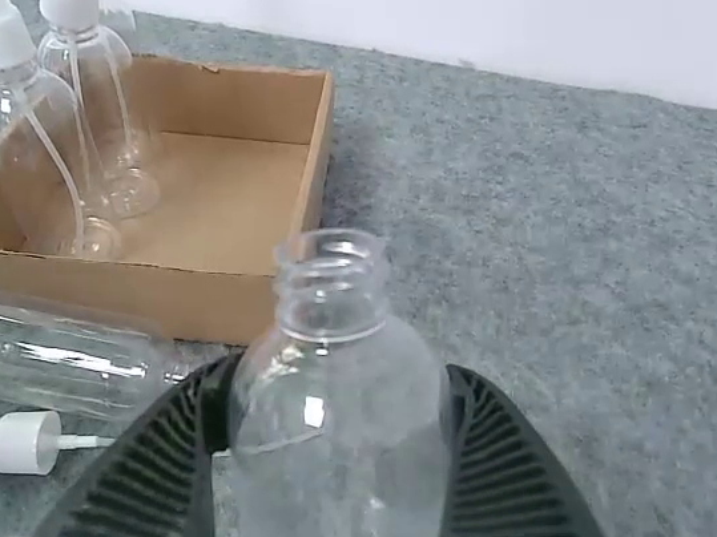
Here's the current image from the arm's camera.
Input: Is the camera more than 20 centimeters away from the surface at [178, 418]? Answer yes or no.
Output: No.
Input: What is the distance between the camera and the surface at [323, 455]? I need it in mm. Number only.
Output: 110
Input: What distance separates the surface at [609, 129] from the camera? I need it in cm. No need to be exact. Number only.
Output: 38
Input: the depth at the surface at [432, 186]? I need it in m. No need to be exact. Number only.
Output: 0.34
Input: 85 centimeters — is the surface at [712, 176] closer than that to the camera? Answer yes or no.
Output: Yes.
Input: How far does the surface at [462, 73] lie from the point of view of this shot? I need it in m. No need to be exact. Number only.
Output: 0.42
